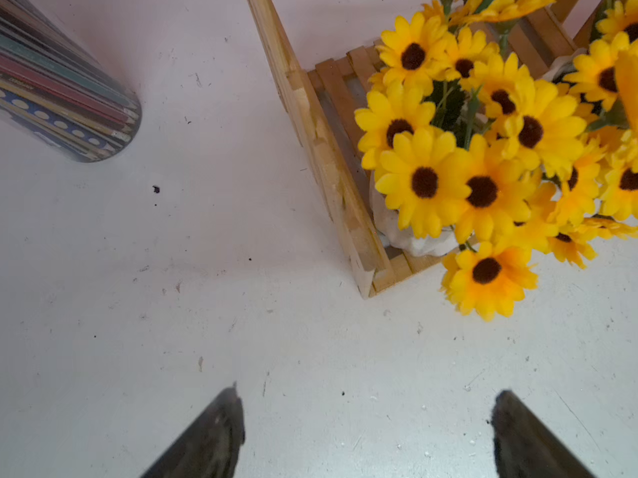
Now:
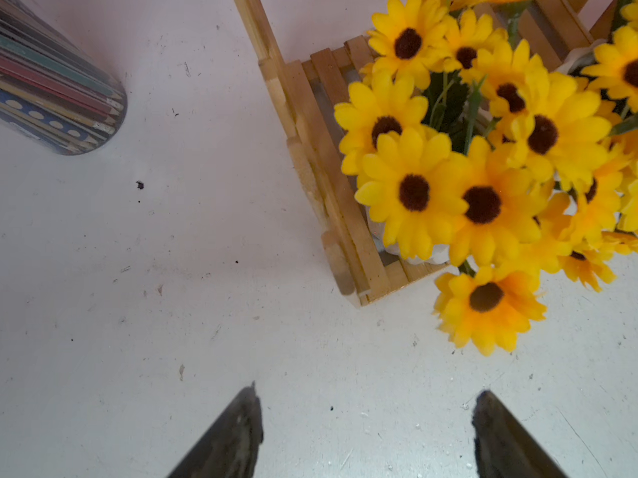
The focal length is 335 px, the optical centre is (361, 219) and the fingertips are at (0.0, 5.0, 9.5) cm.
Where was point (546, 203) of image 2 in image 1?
[535, 189]
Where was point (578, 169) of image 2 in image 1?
[561, 160]
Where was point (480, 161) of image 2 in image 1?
[480, 155]
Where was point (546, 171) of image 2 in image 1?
[534, 161]
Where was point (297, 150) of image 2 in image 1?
[322, 150]
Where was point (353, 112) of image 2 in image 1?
[371, 116]
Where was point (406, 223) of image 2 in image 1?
[418, 208]
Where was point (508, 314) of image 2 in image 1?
[505, 285]
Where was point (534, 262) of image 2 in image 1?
[526, 242]
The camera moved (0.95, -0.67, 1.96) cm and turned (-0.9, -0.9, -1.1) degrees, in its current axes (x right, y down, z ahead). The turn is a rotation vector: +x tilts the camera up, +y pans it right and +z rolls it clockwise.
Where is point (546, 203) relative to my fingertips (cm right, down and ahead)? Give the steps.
Match in image 1: (535, 189)
Lens distortion: small, but non-square pixels can throw off triangulation
Estimated depth ≈ 9.7 cm
Right of the camera = (x − centre x) × depth ÷ focal length = (546 − 361) × 9.7 ÷ 335 = 5.4 cm
Down from the camera = (y − centre y) × depth ÷ focal length = (203 − 219) × 9.7 ÷ 335 = -0.5 cm
From the fingertips = (right, down, depth) − fingertips = (5.4, -0.5, 9.7) − (0.0, 5.0, 9.5) = (5.4, -5.5, 0.2) cm
Between the fingers? no
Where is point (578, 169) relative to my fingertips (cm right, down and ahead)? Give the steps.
Match in image 1: (561, 160)
Lens distortion: small
With the camera's turn undone = (561, 160) rotated by (0.9, 0.9, 1.1) degrees = (570, 158)
Shift in y = 158 − 169 = -11 px
Pixels from centre = 158 − 219 = -61 px
Depth = (focal length × move down − pixels from centre × move ahead) ÷ shift = (335 × (-0.67) − (-61) × 1.96) ÷ (-11) = (-224.45 − (-119.56)) ÷ (-11) = -104.89 ÷ (-11) = 9.5 cm
Right of the camera = (x − centre x) × depth ÷ focal length = (578 − 361) × 9.5 ÷ 335 = 6.2 cm
Down from the camera = (y − centre y) × depth ÷ focal length = (169 − 219) × 9.5 ÷ 335 = -1.4 cm
From the fingertips = (right, down, depth) − fingertips = (6.2, -1.4, 9.5) − (0.0, 5.0, 9.5) = (6.2, -6.4, 0.0) cm
Between the fingers? no
